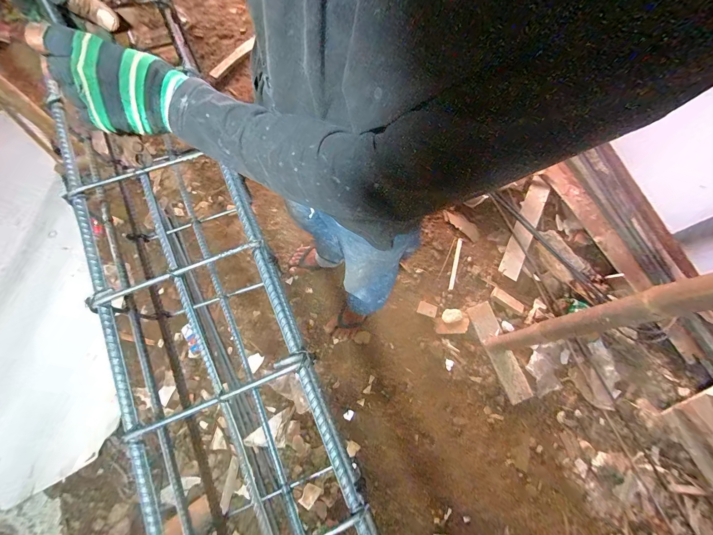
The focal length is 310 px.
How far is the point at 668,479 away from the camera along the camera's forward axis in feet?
3.723

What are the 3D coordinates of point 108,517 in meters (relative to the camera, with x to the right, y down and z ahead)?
(-0.857, 0.863, 1.075)

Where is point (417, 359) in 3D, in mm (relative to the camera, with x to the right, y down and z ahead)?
(235, 354, 1199)

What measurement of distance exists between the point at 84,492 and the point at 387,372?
3.798 feet

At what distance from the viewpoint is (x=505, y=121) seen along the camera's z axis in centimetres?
22.7

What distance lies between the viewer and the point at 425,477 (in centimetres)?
109.1

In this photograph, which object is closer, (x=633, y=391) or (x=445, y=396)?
(x=445, y=396)

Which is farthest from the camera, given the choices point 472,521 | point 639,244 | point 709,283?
point 639,244

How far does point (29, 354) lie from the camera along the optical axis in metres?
1.287

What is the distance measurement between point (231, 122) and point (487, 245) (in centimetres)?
124.6

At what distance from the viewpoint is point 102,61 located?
331 mm

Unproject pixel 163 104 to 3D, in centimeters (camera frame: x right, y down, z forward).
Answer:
(-21.6, -18.2, 34.8)

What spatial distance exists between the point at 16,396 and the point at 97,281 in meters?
1.419

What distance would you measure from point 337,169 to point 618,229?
5.052 feet

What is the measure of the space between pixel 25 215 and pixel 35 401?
82.6 cm

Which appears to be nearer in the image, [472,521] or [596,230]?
[472,521]

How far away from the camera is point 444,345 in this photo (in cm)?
124.0

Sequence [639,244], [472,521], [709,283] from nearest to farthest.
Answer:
1. [709,283]
2. [472,521]
3. [639,244]

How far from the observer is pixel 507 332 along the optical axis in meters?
1.237

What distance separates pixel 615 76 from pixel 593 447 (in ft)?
4.818

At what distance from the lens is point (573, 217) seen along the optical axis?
146.5cm

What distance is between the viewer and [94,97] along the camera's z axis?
0.326 meters

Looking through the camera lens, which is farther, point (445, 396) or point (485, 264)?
point (485, 264)
